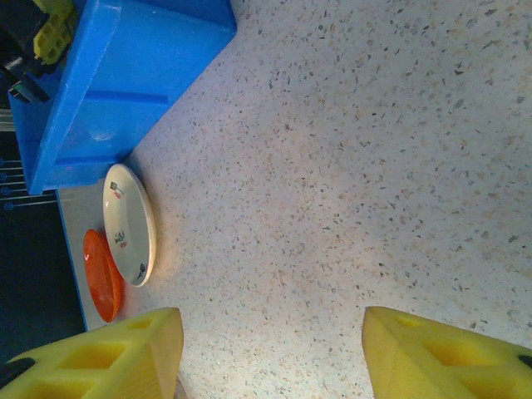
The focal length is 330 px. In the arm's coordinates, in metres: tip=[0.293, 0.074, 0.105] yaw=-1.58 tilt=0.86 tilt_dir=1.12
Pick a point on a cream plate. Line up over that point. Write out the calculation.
Cream plate: pixel (128, 216)
Going straight down, the gripper lands at: (413, 255)
Gap right in the image ≈ -0.375 m
Gap up in the image ≈ -0.024 m (measured in the arm's xy plane; from this camera angle, the point appears above the landing spot)
Image right, in the arm's axes = (cos(yaw), sin(yaw)) = (cos(-1.58), sin(-1.58)) = (-0.009, -1.000)
Image up, in the arm's axes = (-sin(yaw), cos(yaw)) = (1.000, -0.009)
Move = gap right * image right + gap up * image up = -0.375 * (-0.009, -1.000) + (-0.024) * (1.000, -0.009) = (-0.021, 0.375) m
New position = tip + move = (0.293, 0.074) + (-0.021, 0.375) = (0.272, 0.449) m
Length of the move = sqrt((-0.021)^2 + 0.375^2) = 0.376 m
Lined up before moving (within 0.02 m)? 0.376 >= 0.02, so no
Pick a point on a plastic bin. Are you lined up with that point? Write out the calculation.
Plastic bin: pixel (137, 53)
Going straight down, the gripper lands at: (413, 255)
Gap right in the image ≈ -0.154 m
Gap up in the image ≈ 0.117 m
Image right, in the arm's axes = (cos(yaw), sin(yaw)) = (cos(-1.58), sin(-1.58)) = (-0.009, -1.000)
Image up, in the arm's axes = (-sin(yaw), cos(yaw)) = (1.000, -0.009)
Move = gap right * image right + gap up * image up = -0.154 * (-0.009, -1.000) + 0.117 * (1.000, -0.009) = (0.118, 0.153) m
New position = tip + move = (0.293, 0.074) + (0.118, 0.153) = (0.411, 0.227) m
Length of the move = sqrt(0.118^2 + 0.153^2) = 0.193 m
Lined up (within 0.02 m)? 0.193 >= 0.02, so no
